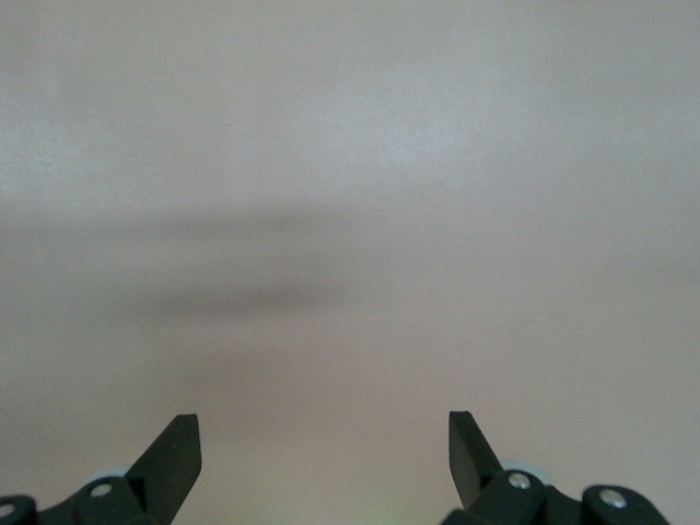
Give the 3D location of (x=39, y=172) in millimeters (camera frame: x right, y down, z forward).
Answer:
(-405, -119, 543)

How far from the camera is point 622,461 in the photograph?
672 millimetres

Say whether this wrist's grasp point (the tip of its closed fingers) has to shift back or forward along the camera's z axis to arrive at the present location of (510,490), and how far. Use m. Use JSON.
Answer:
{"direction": "back", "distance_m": 0.064}

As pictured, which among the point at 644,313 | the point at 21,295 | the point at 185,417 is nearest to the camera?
the point at 185,417

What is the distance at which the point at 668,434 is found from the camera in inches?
26.17

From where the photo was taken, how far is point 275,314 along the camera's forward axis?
601mm

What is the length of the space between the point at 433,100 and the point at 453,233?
177 mm

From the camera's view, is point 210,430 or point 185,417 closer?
point 185,417

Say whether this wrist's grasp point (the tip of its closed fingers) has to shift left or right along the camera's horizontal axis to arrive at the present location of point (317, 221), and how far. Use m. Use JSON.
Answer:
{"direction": "left", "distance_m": 0.036}

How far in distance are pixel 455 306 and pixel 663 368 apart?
0.34m

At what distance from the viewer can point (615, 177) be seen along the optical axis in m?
0.57

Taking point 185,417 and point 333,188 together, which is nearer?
point 185,417

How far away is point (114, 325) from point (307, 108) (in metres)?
0.40

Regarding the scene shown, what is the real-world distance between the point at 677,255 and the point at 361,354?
47.2 cm

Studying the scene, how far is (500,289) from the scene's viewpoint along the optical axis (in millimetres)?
603

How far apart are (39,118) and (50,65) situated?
2.63 inches

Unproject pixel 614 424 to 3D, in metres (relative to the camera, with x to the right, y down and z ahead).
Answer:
(0.410, 0.252, 0.658)

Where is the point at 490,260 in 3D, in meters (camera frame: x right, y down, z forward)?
(0.193, -0.005, 0.593)

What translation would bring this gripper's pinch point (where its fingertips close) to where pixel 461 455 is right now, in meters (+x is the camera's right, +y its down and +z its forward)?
(0.045, 0.000, -0.032)

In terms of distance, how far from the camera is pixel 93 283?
580 mm

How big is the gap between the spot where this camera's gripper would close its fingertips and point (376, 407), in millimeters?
500

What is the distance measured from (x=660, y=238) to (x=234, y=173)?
59.4cm

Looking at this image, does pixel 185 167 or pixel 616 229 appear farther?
pixel 616 229

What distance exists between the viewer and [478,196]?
57.1cm

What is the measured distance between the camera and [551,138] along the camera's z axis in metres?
0.56

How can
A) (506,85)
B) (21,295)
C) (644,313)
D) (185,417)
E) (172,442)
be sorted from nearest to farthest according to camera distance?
(172,442)
(185,417)
(506,85)
(21,295)
(644,313)

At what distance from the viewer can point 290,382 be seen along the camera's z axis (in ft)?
2.04
